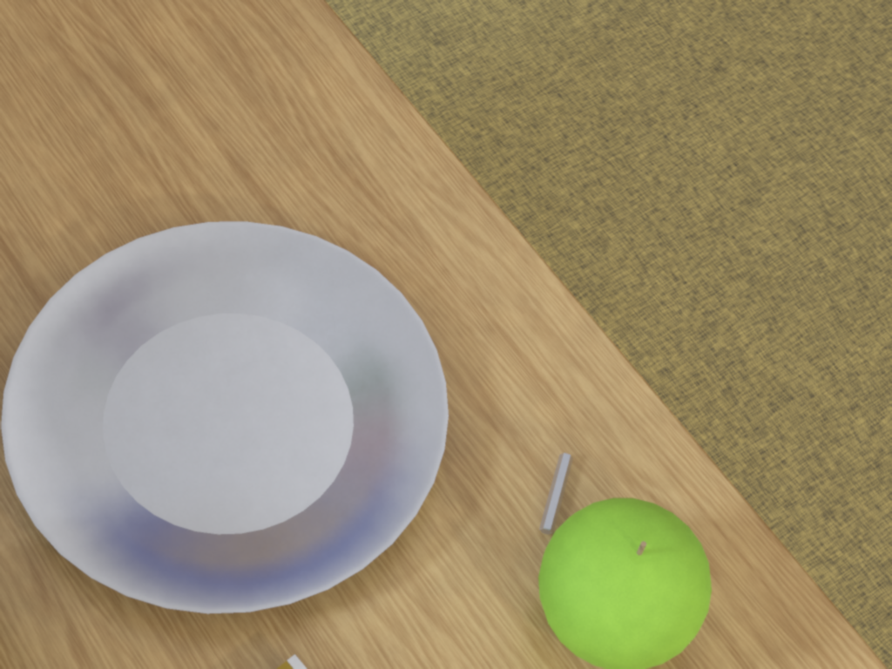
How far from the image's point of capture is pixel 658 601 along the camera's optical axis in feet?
2.310

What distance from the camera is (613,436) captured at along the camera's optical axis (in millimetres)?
821

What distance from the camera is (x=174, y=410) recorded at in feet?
2.635

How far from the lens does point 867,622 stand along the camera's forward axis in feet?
4.779

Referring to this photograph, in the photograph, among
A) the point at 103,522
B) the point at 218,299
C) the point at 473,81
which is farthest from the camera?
the point at 473,81

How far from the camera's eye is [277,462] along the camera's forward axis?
79.3 cm

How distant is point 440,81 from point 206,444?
3.294 feet

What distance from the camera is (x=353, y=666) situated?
0.748 metres

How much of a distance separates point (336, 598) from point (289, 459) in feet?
0.248

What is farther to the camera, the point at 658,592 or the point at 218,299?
the point at 218,299

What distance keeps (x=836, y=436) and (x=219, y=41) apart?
848 millimetres

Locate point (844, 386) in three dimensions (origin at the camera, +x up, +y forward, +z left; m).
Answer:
(-0.051, 1.583, -0.394)

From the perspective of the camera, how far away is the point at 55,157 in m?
0.881

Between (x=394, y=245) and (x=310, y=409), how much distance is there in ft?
0.370

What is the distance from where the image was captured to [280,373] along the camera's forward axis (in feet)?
2.687

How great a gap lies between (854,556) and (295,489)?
84.6 centimetres

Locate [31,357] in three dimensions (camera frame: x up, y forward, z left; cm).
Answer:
(-1.1, 79.5, 20.6)

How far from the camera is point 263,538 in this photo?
77.0 cm

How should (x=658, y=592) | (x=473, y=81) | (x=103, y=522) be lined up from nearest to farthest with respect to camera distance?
(x=658, y=592)
(x=103, y=522)
(x=473, y=81)

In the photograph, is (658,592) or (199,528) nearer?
(658,592)

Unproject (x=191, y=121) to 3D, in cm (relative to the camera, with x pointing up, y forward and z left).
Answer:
(12.0, 90.1, 14.3)

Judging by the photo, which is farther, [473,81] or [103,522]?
[473,81]

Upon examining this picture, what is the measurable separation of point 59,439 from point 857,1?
133.1 centimetres
